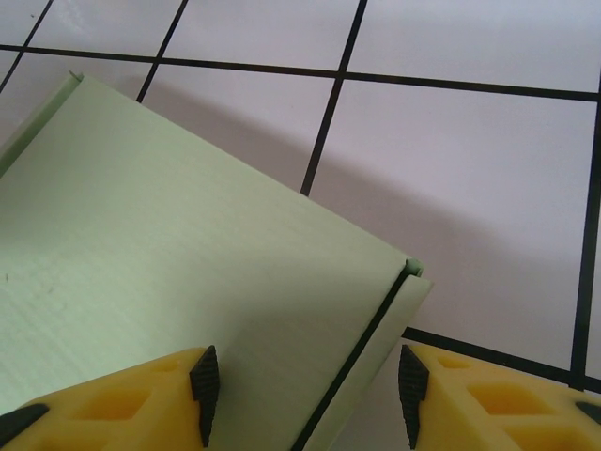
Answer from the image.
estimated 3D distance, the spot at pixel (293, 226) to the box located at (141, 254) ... 4.8 centimetres
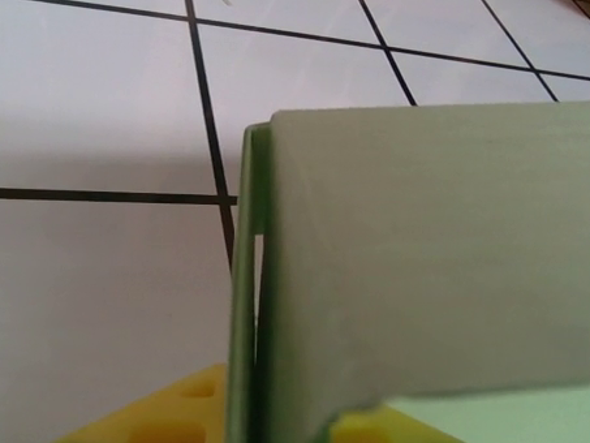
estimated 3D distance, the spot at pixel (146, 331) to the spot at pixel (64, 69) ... 10.5 centimetres
